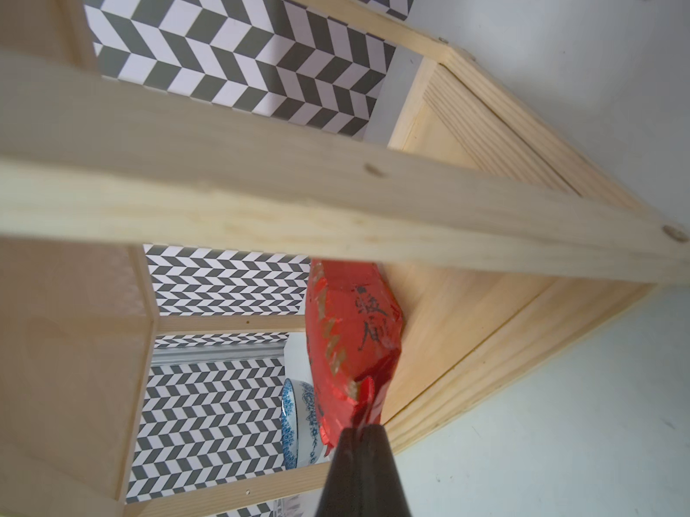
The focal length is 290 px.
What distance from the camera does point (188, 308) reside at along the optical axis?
59.1 cm

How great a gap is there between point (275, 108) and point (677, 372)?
364 millimetres

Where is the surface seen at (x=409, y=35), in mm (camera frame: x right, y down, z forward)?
(39, -128, 184)

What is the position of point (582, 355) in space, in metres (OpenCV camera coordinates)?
(0.098, 0.038, 0.121)

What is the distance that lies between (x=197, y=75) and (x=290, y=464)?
0.45 meters

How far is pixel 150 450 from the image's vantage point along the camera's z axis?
0.59m

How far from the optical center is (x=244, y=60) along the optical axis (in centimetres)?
30.1

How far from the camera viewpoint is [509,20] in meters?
0.17

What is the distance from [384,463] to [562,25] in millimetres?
189

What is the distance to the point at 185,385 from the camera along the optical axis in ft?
2.23

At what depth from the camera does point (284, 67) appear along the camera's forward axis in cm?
31.1

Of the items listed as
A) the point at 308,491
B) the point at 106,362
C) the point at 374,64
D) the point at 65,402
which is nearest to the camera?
the point at 308,491

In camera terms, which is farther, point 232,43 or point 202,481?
point 202,481

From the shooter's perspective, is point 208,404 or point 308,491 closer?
point 308,491

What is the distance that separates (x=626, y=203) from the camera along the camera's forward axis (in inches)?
4.35

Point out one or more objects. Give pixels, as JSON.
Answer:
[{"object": "red tea bag", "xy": [350, 331]}, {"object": "pale wooden shelf", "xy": [222, 192]}]

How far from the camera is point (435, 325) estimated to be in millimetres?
189

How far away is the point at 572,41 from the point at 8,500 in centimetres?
29.4
